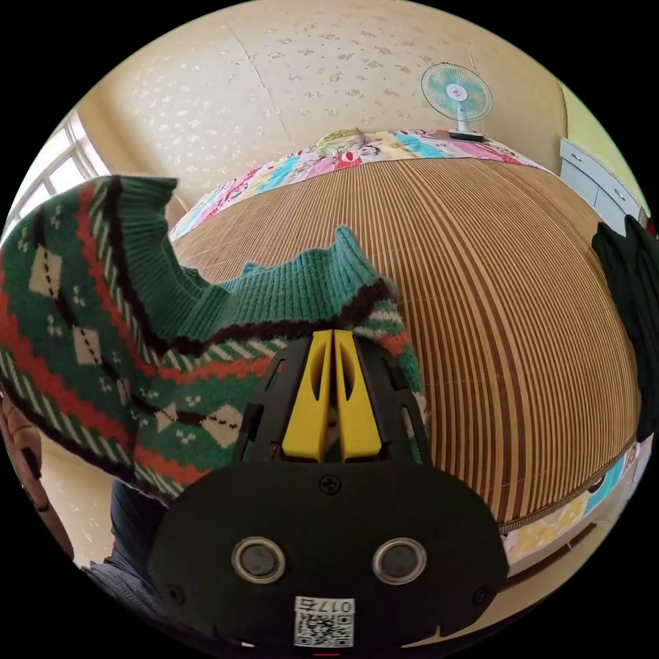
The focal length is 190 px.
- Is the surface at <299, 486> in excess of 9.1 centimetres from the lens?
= No
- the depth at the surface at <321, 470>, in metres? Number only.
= 0.05
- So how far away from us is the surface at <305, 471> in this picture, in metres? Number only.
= 0.05
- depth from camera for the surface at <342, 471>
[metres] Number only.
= 0.05
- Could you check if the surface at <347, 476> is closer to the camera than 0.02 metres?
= No
